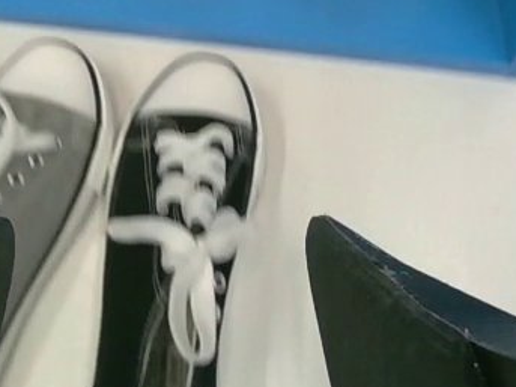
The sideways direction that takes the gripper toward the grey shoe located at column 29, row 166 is left.
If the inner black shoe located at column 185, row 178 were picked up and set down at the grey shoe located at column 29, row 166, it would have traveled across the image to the left.
